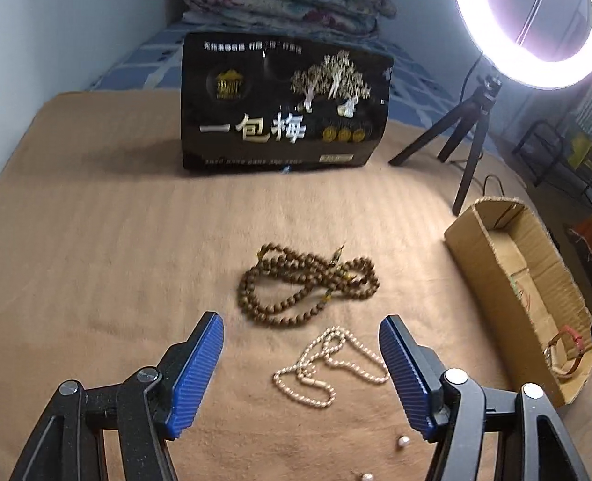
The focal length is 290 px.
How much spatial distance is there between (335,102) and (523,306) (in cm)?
29.0

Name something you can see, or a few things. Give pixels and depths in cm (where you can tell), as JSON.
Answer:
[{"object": "tripod", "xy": [478, 138], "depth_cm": 31.8}, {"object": "cardboard box", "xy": [515, 286]}, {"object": "pearl necklace", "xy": [307, 371]}, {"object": "brown bead necklace", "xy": [308, 287]}, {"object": "black snack bag", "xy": [284, 107], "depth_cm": 27.6}]

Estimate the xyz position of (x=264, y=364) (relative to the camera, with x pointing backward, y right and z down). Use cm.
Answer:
(-20.2, -2.4, 9.3)

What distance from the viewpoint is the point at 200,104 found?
0.792 ft

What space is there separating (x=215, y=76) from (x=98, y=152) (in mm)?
180

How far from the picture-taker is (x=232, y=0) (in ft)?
2.223

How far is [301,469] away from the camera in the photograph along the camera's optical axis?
0.157 metres

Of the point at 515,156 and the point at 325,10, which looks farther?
the point at 515,156

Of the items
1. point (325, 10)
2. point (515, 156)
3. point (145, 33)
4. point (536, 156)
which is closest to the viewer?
point (145, 33)

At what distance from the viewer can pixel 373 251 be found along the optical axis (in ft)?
0.950

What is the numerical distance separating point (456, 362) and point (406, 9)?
167.3 cm

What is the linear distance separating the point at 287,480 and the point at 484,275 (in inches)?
10.64

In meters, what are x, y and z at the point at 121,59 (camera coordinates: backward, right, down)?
(-0.507, -0.428, -0.444)

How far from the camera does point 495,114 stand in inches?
62.12

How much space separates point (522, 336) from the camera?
211mm

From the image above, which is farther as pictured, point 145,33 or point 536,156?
point 536,156

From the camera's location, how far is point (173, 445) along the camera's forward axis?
0.149 metres

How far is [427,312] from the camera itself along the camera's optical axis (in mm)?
259
